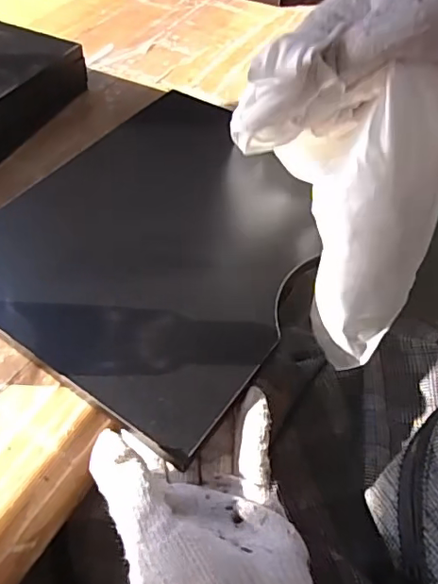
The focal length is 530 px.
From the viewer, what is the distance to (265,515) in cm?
26.9

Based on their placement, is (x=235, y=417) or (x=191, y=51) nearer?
(x=235, y=417)

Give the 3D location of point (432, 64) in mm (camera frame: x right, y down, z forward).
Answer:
(130, -141, 343)

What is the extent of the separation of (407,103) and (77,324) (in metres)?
0.244

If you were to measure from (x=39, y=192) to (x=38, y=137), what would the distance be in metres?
0.108

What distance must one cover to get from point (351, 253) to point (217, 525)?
0.180 m

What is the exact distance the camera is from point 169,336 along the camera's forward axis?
325 millimetres

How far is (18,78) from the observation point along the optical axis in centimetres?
45.3

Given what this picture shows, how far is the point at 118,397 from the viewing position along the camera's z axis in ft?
0.969

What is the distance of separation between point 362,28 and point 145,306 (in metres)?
0.209

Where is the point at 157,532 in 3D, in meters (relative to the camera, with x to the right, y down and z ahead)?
(-0.028, 0.105, 0.230)

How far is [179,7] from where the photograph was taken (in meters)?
0.684

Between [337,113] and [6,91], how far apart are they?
0.911 ft

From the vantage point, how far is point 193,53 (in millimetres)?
603

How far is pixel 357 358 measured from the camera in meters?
0.365

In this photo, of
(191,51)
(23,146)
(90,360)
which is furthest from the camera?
(191,51)

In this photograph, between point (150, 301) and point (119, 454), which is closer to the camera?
point (119, 454)

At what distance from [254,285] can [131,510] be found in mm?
171

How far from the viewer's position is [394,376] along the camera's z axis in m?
0.394

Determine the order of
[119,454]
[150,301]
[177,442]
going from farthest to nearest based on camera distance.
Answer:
[150,301] → [177,442] → [119,454]

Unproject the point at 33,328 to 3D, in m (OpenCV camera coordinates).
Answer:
(-0.116, 0.023, 0.319)

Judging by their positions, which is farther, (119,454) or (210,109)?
(210,109)

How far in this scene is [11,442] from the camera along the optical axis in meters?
0.286
